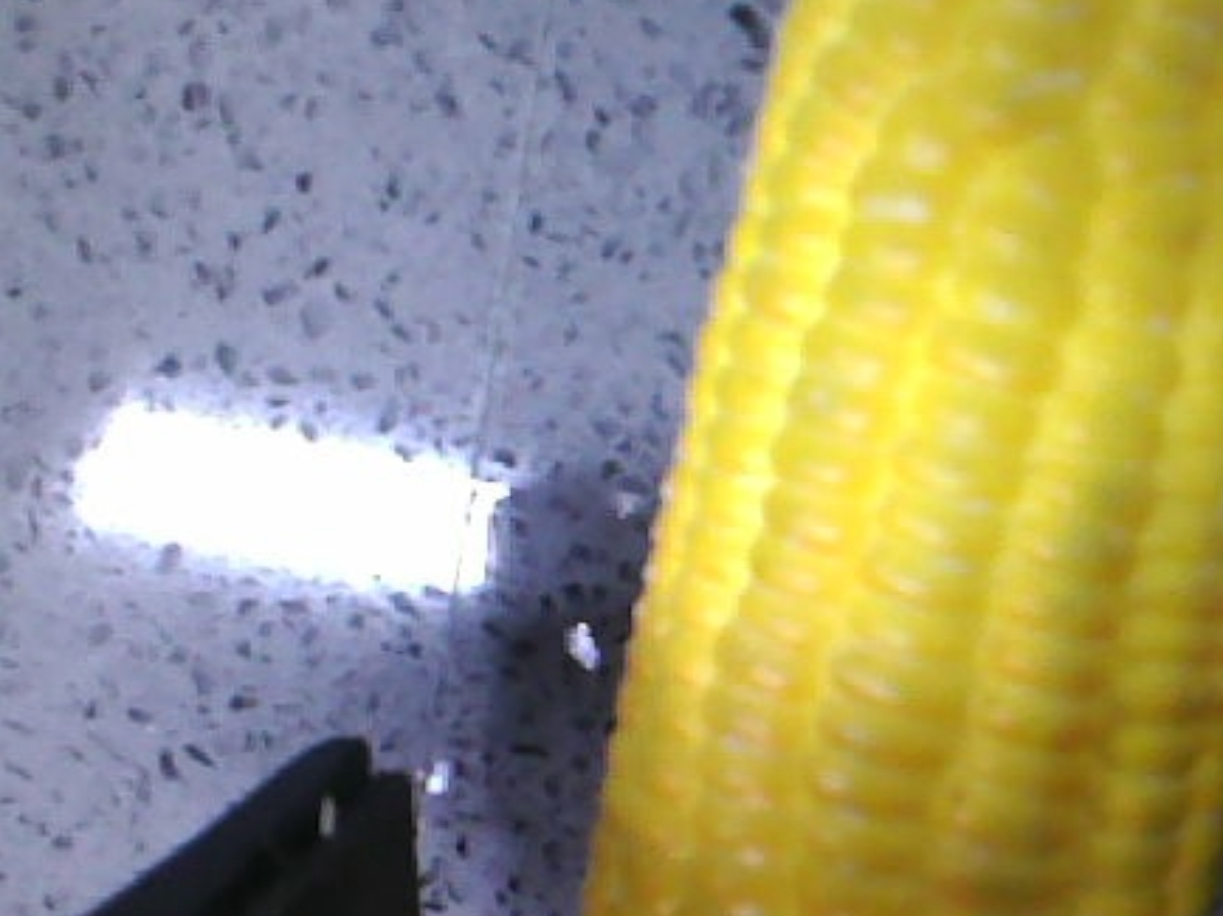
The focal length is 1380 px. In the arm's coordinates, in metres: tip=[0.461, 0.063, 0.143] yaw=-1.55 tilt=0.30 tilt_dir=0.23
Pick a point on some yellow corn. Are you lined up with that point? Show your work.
Yellow corn: pixel (942, 691)
Where the gripper would land: (835, 830)
Error right in the picture ≈ 0.008 m
Error up in the picture ≈ 0.017 m
Picture right, in the arm's axes = (cos(yaw), sin(yaw)) = (cos(-1.55), sin(-1.55)) = (0.021, -1.000)
Picture up, in the arm's axes = (-sin(yaw), cos(yaw)) = (1.000, 0.021)
Move = error right × picture right + error up × picture up = 0.008 × (0.021, -1.000) + 0.017 × (1.000, 0.021) = (0.017, -0.008) m
Goal = tip + move = (0.461, 0.063) + (0.017, -0.008) = (0.478, 0.055) m
Length of the move = √(0.017² + (-0.008)²) = 0.019 m
Lined up (within 0.02 m)? 0.019 < 0.02, so yes
